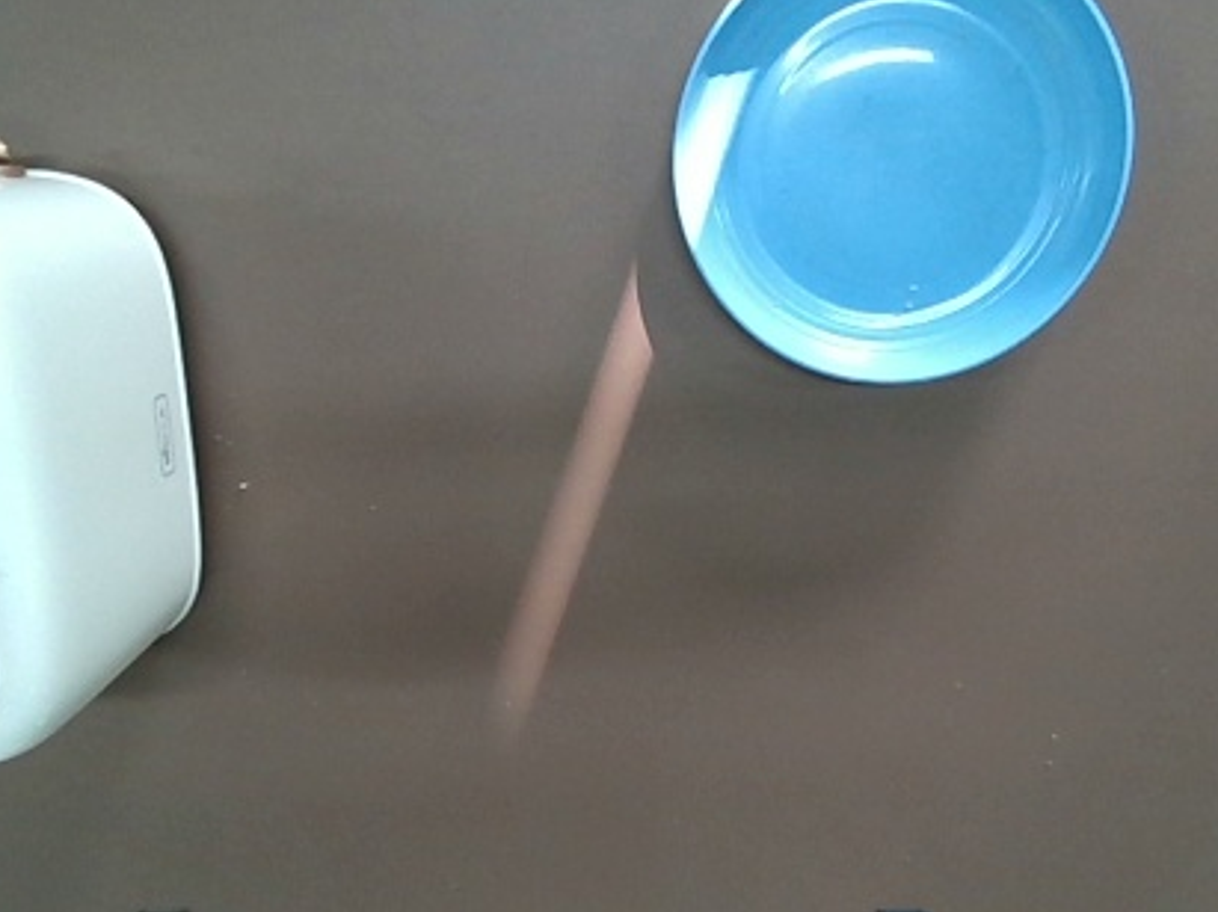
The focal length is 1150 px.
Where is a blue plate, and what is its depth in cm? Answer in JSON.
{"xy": [905, 140], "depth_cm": 51.3}
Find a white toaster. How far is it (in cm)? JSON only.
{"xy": [25, 413], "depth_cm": 41.5}
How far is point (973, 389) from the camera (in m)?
0.551
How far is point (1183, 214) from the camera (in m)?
0.523
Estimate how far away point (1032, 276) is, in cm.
51.7
